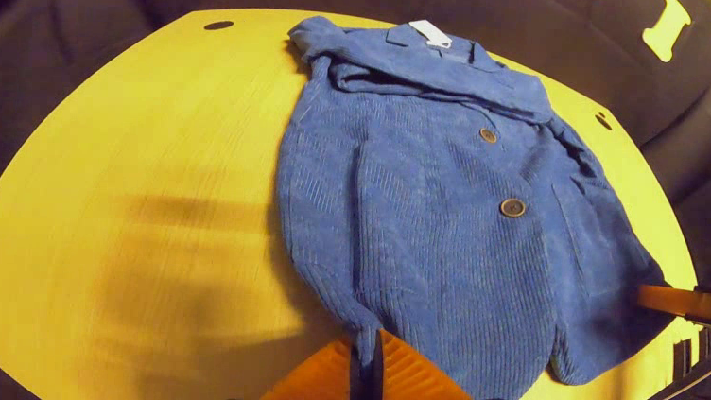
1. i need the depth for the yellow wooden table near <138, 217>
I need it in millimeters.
178 millimeters
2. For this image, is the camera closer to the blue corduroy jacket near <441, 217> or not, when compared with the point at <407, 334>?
no
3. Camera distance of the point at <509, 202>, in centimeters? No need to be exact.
22 centimeters
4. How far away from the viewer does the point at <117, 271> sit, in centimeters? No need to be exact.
15 centimeters
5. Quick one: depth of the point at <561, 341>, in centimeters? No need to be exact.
15 centimeters
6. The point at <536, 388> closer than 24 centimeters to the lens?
yes
